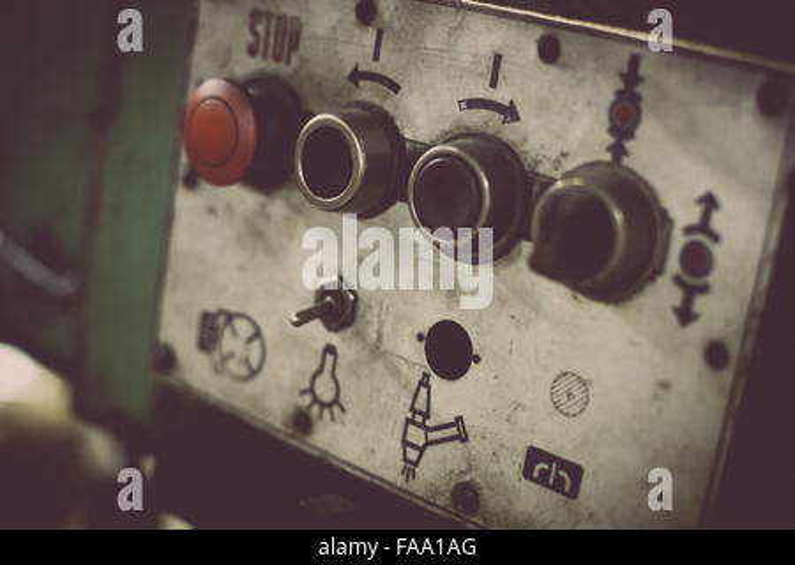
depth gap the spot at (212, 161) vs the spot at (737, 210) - 7.9 cm
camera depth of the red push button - 47.2 cm
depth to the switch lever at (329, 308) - 47.4 cm
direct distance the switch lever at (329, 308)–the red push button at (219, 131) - 7.0 cm
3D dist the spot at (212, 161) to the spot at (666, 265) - 16.0 cm
